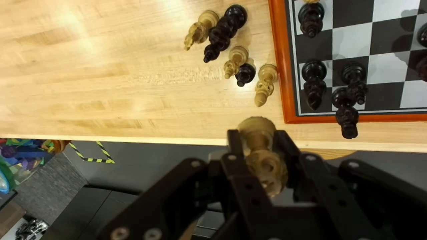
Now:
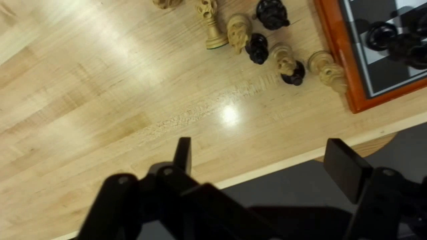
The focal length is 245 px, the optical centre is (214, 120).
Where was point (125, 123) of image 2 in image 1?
[108, 66]
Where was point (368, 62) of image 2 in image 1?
[301, 87]
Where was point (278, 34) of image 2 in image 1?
[239, 39]
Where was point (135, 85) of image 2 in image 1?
[120, 39]
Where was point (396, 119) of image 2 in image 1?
[319, 139]
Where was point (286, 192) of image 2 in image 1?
hidden
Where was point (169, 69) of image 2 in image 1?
[149, 36]
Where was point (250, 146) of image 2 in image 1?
[203, 119]
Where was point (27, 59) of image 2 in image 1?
out of view
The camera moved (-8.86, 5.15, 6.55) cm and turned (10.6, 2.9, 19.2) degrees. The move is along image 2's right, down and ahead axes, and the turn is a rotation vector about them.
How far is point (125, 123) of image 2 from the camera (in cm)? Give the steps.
In image 1: (108, 66)
Lens distortion: small
Without the rotation = (108, 66) rotated by (-10.6, -2.9, -19.2) degrees = (90, 151)
Disparity in x = 90 - 125 = -35 px
Pixels from centre = 90 - 214 = -124 px
Depth = (focal length · move right - pixels from centre · move ahead) / disparity = (245 · (-8.86) - (-124) · 6.55) / (-35) = (-2170.7 - (-812.2)) / (-35) = -1358.5 / (-35) = 38.8 cm
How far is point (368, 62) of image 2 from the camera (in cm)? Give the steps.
In image 1: (301, 87)
Lens distortion: small
Without the rotation = (301, 87) rotated by (-10.6, -2.9, -19.2) degrees = (278, 108)
Disparity in x = 278 - 368 = -90 px
Pixels from centre = 278 - 214 = 64 px
Depth = (focal length · move right - pixels from centre · move ahead) / disparity = (245 · (-8.86) - 64 · 6.55) / (-90) = (-2170.7 - 419.2) / (-90) = -2589.9 / (-90) = 28.8 cm
